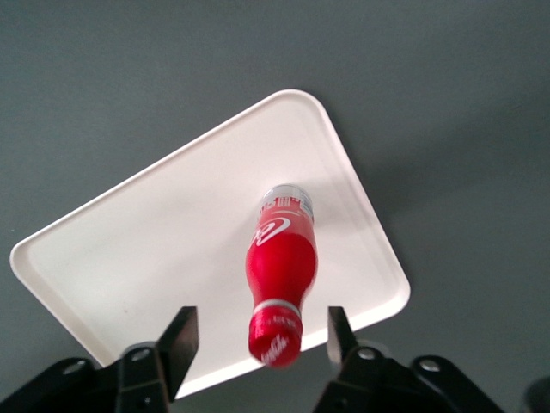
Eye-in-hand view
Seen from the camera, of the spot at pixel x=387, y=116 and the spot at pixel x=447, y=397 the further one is the spot at pixel x=387, y=116.
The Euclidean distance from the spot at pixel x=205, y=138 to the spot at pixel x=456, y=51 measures 223 mm.
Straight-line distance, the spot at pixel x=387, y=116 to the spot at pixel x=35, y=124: 318 mm.
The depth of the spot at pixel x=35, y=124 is 301 mm.
